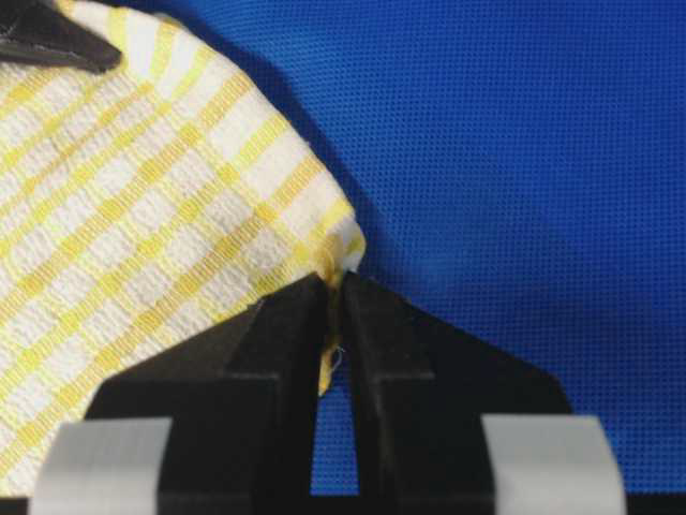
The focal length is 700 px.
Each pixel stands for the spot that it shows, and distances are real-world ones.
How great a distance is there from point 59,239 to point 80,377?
3.5cm

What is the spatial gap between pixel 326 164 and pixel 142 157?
0.047 meters

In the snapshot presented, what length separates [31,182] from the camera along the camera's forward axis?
0.581 feet

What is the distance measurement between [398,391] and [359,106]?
0.354 ft

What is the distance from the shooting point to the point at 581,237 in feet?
0.542

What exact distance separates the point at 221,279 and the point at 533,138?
0.084m

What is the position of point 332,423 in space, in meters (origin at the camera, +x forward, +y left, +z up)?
(0.169, 0.001, -0.038)

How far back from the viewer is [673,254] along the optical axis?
0.163 m

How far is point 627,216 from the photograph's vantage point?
6.48 inches

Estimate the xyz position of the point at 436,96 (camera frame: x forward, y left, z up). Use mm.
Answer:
(176, -25, 43)

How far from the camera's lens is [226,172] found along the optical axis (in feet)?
0.583

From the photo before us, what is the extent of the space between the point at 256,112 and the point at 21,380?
0.287ft

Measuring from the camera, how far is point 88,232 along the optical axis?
0.175 metres

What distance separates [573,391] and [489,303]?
2.7 centimetres

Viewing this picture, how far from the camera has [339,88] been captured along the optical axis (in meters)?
0.180

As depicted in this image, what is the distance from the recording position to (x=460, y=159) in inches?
6.78

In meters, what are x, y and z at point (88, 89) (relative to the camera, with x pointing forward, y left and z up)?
(0.182, 0.065, 0.046)

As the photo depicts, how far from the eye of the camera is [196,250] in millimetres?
174
